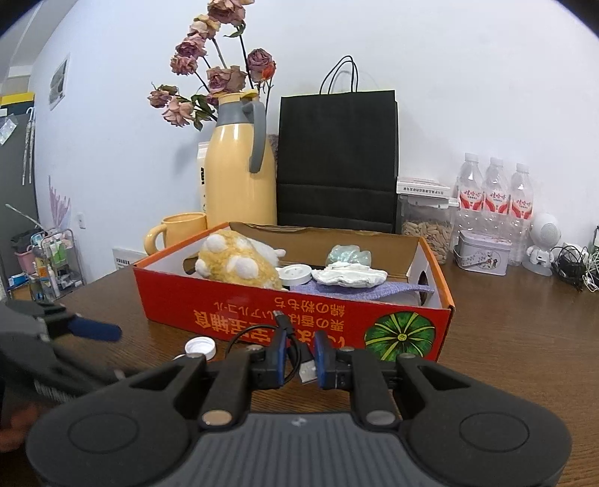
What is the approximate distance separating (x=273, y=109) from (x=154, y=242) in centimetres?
44.9

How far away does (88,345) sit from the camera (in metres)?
0.247

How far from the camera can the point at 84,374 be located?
0.116 meters

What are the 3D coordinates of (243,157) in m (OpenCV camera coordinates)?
(-0.099, -0.196, 0.449)

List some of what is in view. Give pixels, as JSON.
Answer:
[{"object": "black cable", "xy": [296, 347]}, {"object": "red box", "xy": [262, 318]}]

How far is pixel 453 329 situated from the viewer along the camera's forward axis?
0.940 feet

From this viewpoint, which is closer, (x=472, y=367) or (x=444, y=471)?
(x=444, y=471)

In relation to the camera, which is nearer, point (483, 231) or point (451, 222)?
point (451, 222)

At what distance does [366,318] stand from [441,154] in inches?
19.95

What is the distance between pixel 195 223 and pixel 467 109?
2.088 ft

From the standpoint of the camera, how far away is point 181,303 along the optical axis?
27.1 cm

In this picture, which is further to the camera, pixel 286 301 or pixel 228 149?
pixel 228 149

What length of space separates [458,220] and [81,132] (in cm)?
173.6

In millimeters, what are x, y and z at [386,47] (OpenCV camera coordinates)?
(203, -523, 475)

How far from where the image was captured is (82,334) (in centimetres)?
19.6

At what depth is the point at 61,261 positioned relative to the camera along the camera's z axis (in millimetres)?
1211

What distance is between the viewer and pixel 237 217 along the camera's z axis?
485 millimetres

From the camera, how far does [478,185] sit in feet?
1.593
